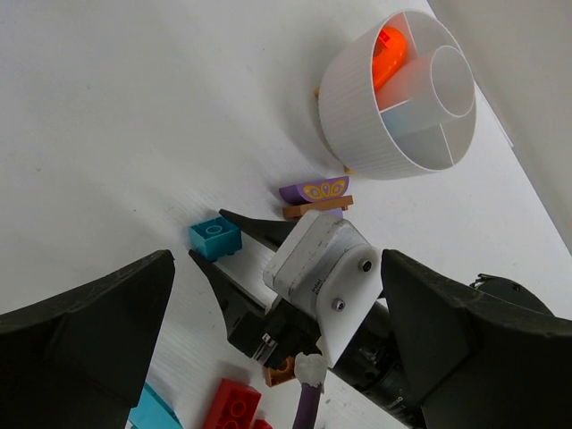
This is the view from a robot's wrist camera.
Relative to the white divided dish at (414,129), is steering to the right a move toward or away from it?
toward
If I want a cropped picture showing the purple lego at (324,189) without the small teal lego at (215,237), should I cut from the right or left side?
left
